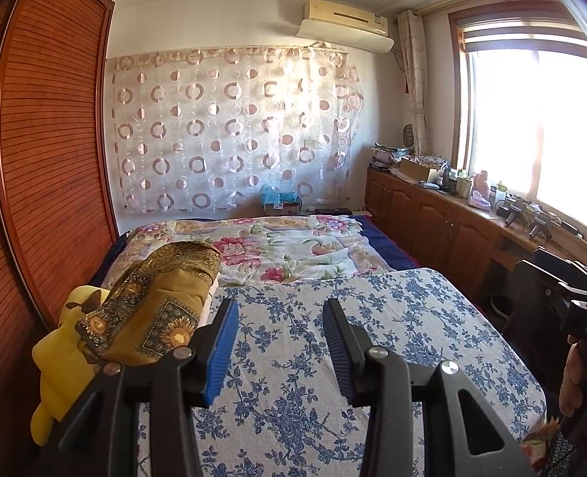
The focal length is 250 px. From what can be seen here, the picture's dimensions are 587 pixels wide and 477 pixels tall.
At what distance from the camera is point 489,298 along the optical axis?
3.847ft

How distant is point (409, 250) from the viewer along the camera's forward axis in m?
1.788

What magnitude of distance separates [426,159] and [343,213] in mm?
891

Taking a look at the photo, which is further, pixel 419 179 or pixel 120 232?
pixel 120 232

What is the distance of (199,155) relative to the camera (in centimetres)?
182.4

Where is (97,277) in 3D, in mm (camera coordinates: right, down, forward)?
(-822, 162, 787)

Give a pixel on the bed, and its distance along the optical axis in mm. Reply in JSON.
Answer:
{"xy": [384, 256], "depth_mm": 1147}

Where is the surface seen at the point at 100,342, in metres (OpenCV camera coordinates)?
(-0.266, 0.145, 0.241)

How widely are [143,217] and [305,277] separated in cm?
168.7

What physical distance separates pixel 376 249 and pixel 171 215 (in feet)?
5.488

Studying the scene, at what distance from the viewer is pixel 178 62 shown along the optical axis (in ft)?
4.723

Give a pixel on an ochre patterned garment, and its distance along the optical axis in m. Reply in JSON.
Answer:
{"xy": [155, 309], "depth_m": 0.304}

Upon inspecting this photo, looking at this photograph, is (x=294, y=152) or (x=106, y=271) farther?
(x=294, y=152)

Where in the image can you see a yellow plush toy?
(58, 369)

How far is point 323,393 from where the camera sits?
281 millimetres

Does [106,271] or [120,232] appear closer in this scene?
[106,271]

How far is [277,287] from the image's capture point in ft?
1.579

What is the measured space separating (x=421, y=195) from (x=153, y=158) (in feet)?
6.878

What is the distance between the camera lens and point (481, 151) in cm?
143.9

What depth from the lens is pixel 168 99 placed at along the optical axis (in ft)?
5.088
